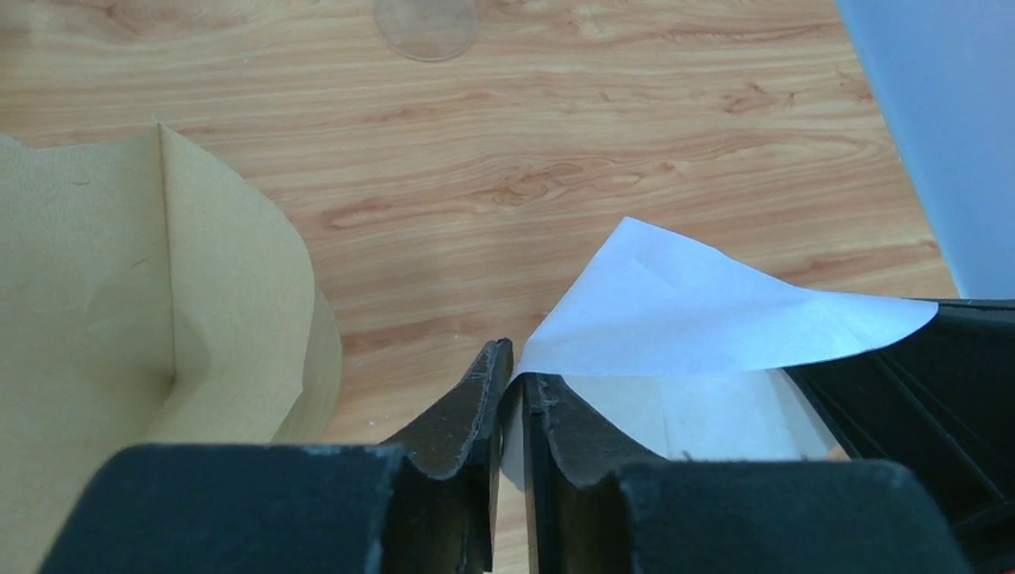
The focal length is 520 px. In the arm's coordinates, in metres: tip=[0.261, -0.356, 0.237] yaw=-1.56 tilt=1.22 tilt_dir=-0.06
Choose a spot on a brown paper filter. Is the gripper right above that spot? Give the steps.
Brown paper filter: pixel (170, 334)
Spot straight below the gripper: (449, 415)
Gap right in the picture ~ -0.118 m
Gap up in the picture ~ 0.013 m
Picture right, in the arm's axes = (cos(yaw), sin(yaw)) = (cos(-1.56), sin(-1.56)) = (0.011, -1.000)
Picture up, in the arm's axes = (-sin(yaw), cos(yaw)) = (1.000, 0.011)
Move = gap right * picture right + gap up * picture up = -0.118 * (0.011, -1.000) + 0.013 * (1.000, 0.011) = (0.012, 0.118) m
Target = tip + move = (0.261, -0.356) + (0.012, 0.118) = (0.273, -0.238) m
Distance to move = sqrt(0.012**2 + 0.118**2) = 0.119 m
Lined up (within 0.02 m)? 0.119 >= 0.02, so no
